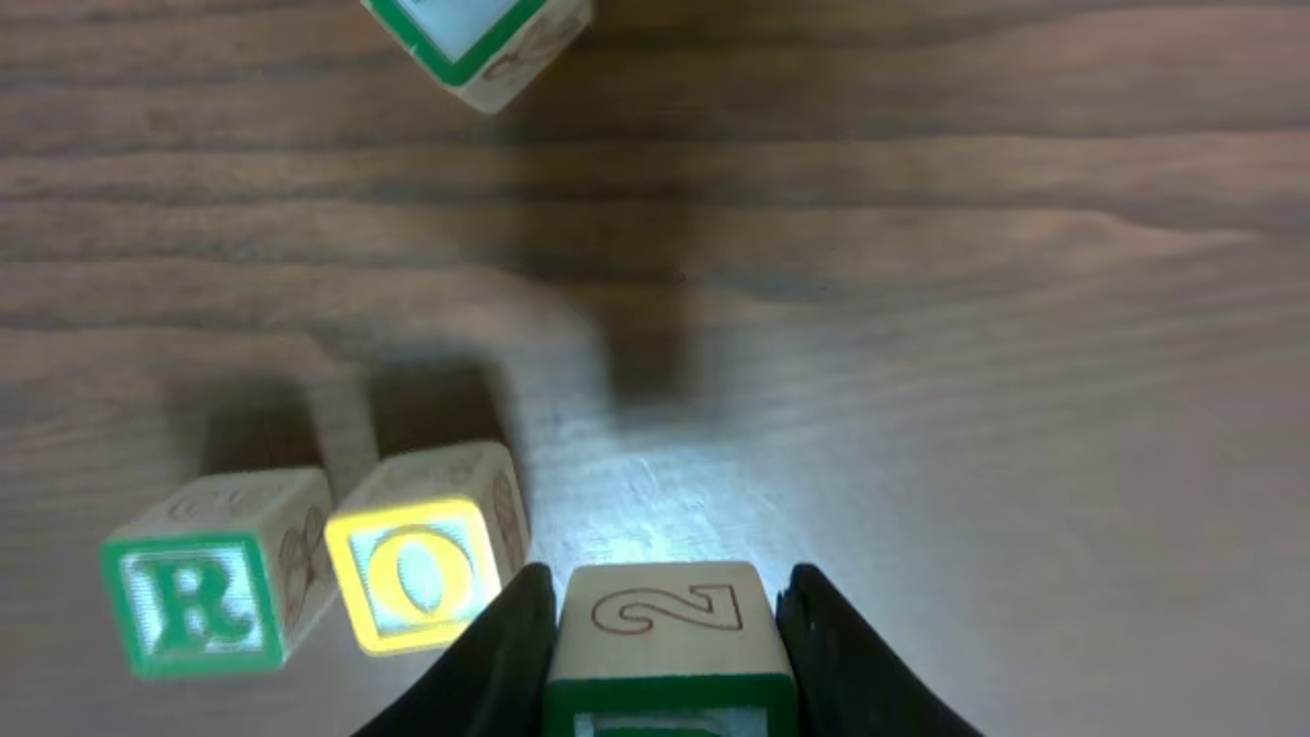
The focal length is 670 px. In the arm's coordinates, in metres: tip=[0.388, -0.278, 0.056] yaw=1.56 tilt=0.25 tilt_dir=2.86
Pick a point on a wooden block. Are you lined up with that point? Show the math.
Wooden block: at (670, 666)
Spot straight below the gripper: (653, 604)
Gap right in the picture ≈ 0.001 m
Gap up in the picture ≈ 0.006 m (as if seen from straight overhead; perspective puts the point's pixel below the landing spot)
Picture right, in the arm's axes = (cos(yaw), sin(yaw)) = (cos(1.56), sin(1.56)) = (0.011, 1.000)
Picture up, in the arm's axes = (-sin(yaw), cos(yaw)) = (-1.000, 0.011)
Move = gap right × picture right + gap up × picture up = 0.001 × (0.011, 1.000) + 0.006 × (-1.000, 0.011) = (-0.006, 0.001) m
New position = tip + move = (0.388, -0.278) + (-0.006, 0.001) = (0.382, -0.277) m
Length of the move = √((-0.006)² + 0.001²) = 0.006 m
Lined up (within 0.02 m)? 0.006 < 0.02, so yes
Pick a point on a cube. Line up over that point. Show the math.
Cube: at (220, 586)
Spot straight below the gripper: (653, 604)
Gap right in the picture ≈ -0.080 m
Gap up in the picture ≈ -0.014 m (as if seen from straight overhead; perspective puts the point's pixel above the landing spot)
Picture right, in the arm's axes = (cos(yaw), sin(yaw)) = (cos(1.56), sin(1.56)) = (0.011, 1.000)
Picture up, in the arm's axes = (-sin(yaw), cos(yaw)) = (-1.000, 0.011)
Move = gap right × picture right + gap up × picture up = -0.080 × (0.011, 1.000) + (-0.014) × (-1.000, 0.011) = (0.013, -0.080) m
New position = tip + move = (0.388, -0.278) + (0.013, -0.080) = (0.401, -0.358) m
Length of the move = √(0.013² + (-0.080)²) = 0.081 m
Already lined up (within 0.02 m)? 0.081 ≥ 0.02, so no
